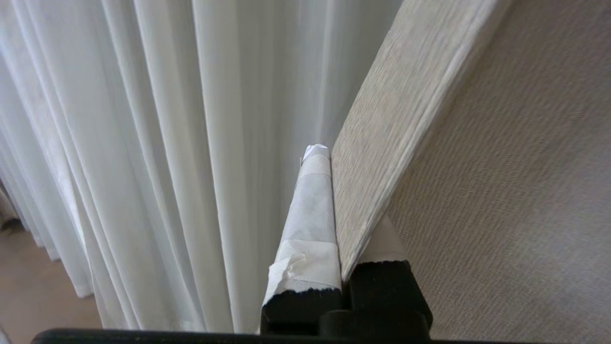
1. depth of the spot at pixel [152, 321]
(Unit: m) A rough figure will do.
Approximately 1.2 metres.
